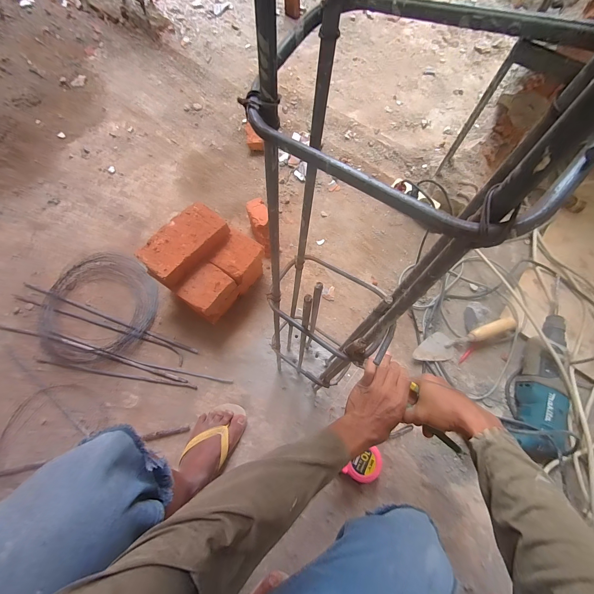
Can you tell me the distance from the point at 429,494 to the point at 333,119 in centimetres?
114.5

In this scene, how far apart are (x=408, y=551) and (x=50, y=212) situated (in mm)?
1226

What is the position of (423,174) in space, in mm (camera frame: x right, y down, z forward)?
(393, -379, 847)

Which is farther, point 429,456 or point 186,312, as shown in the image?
point 186,312

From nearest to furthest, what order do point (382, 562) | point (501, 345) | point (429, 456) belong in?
1. point (382, 562)
2. point (429, 456)
3. point (501, 345)

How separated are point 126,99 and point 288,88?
61.4 cm

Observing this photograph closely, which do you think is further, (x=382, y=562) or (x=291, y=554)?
(x=291, y=554)

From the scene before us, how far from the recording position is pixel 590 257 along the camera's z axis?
784mm

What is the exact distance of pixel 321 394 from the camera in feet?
2.267

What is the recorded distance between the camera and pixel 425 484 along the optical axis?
63.2 cm

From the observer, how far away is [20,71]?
1.101 metres

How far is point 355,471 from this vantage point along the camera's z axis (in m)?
0.601

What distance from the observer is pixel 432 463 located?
2.111ft

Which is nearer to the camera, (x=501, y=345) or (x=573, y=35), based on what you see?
(x=573, y=35)

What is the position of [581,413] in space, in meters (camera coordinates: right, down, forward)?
(0.637, 0.260, 0.610)

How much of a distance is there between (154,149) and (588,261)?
1416 millimetres

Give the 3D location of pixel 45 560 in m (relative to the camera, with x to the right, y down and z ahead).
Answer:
(-0.190, 0.199, 0.206)

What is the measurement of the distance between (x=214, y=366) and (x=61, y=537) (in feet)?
1.651

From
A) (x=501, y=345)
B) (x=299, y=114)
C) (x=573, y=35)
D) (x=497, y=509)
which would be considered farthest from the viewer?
(x=299, y=114)

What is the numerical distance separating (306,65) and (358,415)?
1.235m

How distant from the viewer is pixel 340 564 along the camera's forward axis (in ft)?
1.295

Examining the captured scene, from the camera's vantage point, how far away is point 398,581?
14.15 inches

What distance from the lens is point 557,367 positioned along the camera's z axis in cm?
62.5
